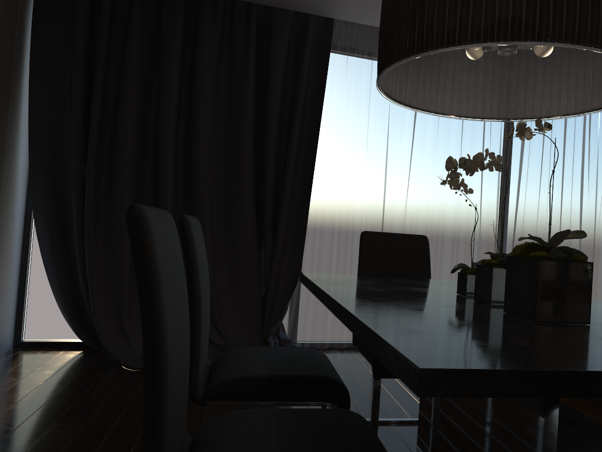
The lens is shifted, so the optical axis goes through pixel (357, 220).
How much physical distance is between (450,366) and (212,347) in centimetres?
320

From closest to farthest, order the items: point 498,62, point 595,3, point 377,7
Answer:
1. point 595,3
2. point 498,62
3. point 377,7

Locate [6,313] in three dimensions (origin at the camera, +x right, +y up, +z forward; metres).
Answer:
(-2.31, -0.61, 3.40)

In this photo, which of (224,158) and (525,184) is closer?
(224,158)

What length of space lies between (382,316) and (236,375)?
657mm

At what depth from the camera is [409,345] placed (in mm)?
852

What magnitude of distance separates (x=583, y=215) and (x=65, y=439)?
4526 millimetres

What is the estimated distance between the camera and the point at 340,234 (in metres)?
4.27

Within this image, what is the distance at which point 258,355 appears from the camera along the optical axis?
1.83 metres

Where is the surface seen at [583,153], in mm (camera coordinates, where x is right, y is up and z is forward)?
(2149, 637, 4924)

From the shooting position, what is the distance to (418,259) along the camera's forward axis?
8.77ft

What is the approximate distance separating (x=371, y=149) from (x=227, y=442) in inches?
135

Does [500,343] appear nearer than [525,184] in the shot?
Yes

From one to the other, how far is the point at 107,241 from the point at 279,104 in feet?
5.08

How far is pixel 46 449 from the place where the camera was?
6.77ft

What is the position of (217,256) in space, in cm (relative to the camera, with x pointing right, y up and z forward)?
(-103, -26, 380)

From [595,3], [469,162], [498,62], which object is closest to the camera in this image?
[595,3]

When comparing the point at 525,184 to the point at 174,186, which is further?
the point at 525,184

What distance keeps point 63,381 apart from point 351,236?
2.25m

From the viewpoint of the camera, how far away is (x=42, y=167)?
11.4ft

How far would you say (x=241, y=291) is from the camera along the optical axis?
385cm

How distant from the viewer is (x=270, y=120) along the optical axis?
386 centimetres

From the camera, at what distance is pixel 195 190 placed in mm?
3690
